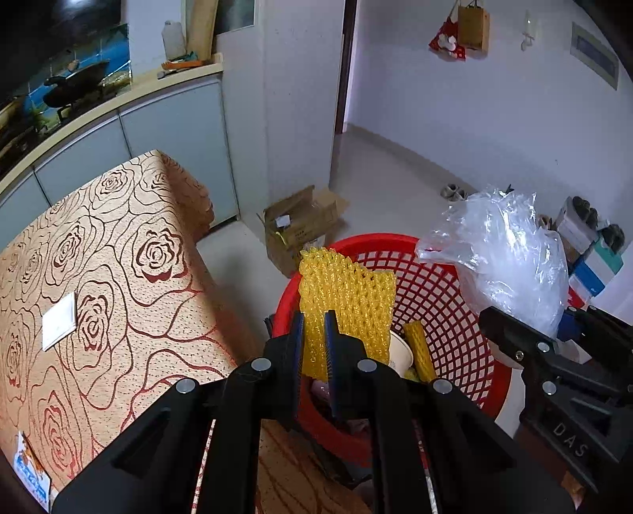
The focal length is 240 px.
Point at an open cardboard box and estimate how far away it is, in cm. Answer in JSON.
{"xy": [301, 225], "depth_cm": 85.5}
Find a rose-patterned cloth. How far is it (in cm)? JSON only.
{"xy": [119, 257], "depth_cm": 18.4}
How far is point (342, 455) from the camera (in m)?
0.108
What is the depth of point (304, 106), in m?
0.680
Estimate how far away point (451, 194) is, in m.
1.427
